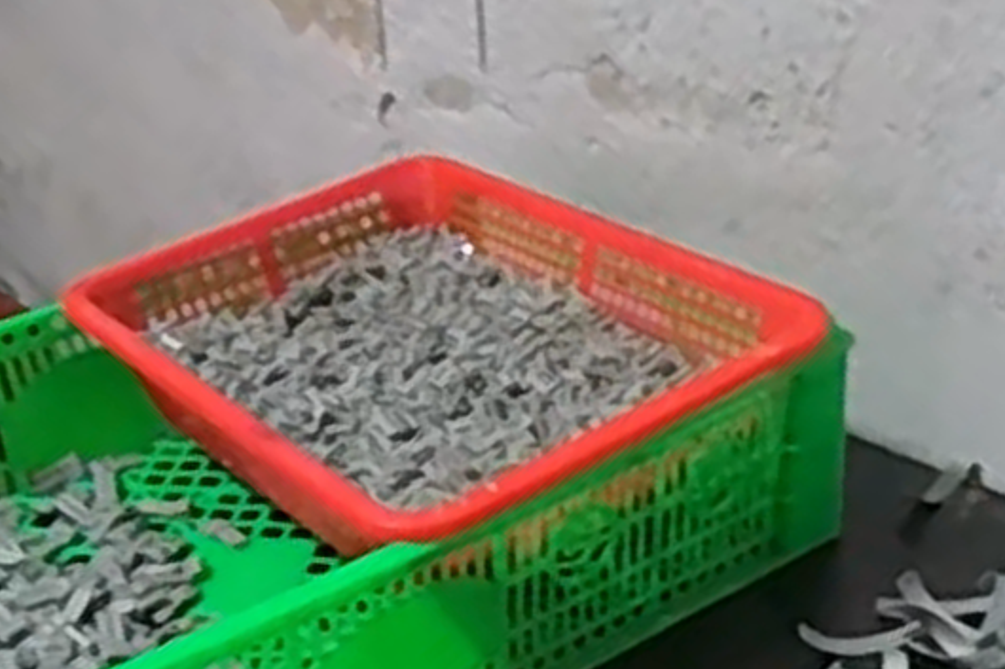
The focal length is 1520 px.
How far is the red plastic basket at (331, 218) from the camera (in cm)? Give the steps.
Endpoints: (63, 299), (828, 328)
Real span ≈ 34.7 cm
Apparent span = √((828 − 63)² + (328 − 299)²) = 766 px
Depth = focal length × real span ÷ apparent span = 1520 × 34.7 ÷ 766 = 68.9 cm
